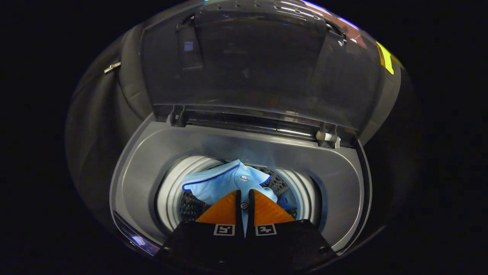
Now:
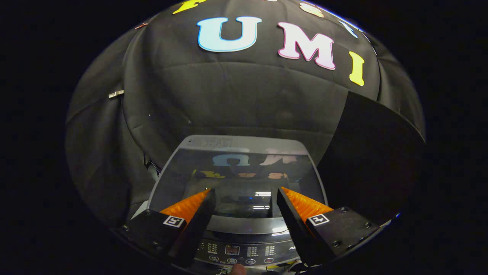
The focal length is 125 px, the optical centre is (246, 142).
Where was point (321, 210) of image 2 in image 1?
on the gripper
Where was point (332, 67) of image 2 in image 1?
out of view
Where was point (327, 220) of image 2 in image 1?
on the gripper
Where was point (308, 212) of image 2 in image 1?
on the gripper
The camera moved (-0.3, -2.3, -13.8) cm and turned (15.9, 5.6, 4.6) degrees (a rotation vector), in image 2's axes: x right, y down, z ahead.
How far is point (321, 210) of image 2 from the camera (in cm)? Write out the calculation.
Same point in image 1: it moves with the camera, so can't triangulate
Estimated depth: about 7.9 cm
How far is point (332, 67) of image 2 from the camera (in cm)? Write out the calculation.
Same point in image 1: out of view, so can't triangulate
Estimated depth: about 44.6 cm
